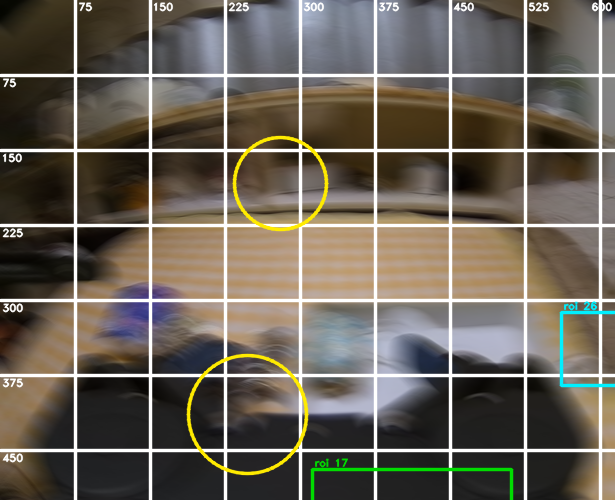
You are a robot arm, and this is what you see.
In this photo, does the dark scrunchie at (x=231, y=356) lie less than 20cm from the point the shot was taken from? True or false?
False.
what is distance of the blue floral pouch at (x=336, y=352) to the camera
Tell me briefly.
Estimated at 31.0cm.
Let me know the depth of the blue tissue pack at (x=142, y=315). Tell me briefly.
The depth is 37.8cm.
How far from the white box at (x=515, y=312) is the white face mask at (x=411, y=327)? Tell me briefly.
I'd say 17.8cm.
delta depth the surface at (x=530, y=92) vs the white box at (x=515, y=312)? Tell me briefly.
Looks like 34.0cm.
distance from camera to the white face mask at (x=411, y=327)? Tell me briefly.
37.0cm from the camera.
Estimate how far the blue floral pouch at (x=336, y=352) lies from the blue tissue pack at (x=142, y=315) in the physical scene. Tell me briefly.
Estimated: 29.6cm.
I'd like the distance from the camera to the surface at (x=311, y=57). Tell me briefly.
About 75.9cm from the camera.
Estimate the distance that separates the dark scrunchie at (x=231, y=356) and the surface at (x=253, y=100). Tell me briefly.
About 55.6cm apart.
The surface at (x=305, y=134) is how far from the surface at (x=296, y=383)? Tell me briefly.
I get 68.4cm.
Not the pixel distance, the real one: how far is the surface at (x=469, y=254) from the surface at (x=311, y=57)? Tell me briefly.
77.7cm or so.
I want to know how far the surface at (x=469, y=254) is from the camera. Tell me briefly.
Approximately 53.3cm.
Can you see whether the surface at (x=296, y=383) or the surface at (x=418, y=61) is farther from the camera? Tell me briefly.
Probably the surface at (x=418, y=61).
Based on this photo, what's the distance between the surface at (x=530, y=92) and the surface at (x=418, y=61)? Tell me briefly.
47.8cm
